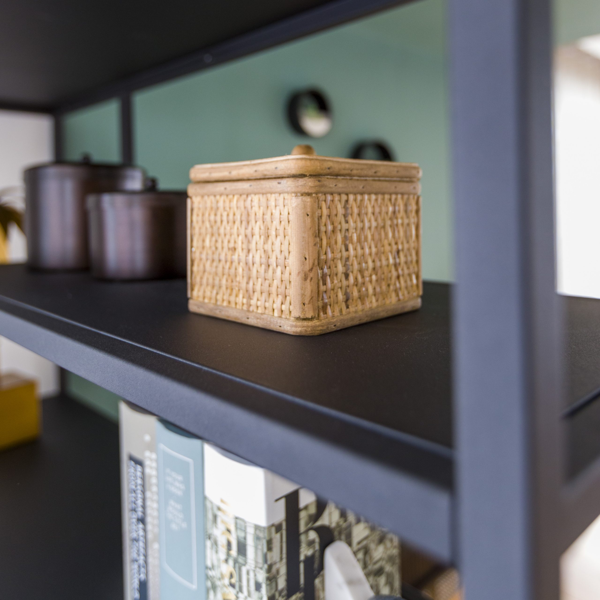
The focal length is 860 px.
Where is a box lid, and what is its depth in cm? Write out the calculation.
Pixel: (305, 168)
Edges: (189, 171), (420, 168)
Span in the image = √((420 − 189)² + (171 − 168)²) = 231 px
Real span ≈ 18.8 cm
Distance = focal length × real span ÷ span in the image = 860 × 18.8 ÷ 231 = 70.0 cm
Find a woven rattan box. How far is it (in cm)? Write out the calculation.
Pixel: (305, 241)
Edges: (188, 243), (420, 239)
Span in the image = √((420 − 188)² + (243 − 239)²) = 232 px
Real span ≈ 19.3 cm
Distance = focal length × real span ÷ span in the image = 860 × 19.3 ÷ 232 = 71.5 cm
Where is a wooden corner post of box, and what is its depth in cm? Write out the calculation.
Pixel: (304, 258)
Edges: (303, 195), (304, 320)
Span in the image = √((304 − 303)² + (320 − 195)²) = 125 px
Real span ≈ 9.8 cm
Distance = focal length × real span ÷ span in the image = 860 × 9.8 ÷ 125 = 67.4 cm
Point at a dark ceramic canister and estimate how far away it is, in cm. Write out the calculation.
Pixel: (68, 209)
Edges: (28, 264), (101, 164)
Span in the image = √((101 − 28)² + (264 − 164)²) = 124 px
Real span ≈ 15.3 cm
Distance = focal length × real span ÷ span in the image = 860 × 15.3 ÷ 124 = 106.1 cm
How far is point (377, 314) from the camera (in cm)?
74.1
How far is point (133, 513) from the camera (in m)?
0.820
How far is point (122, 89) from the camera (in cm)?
132.3
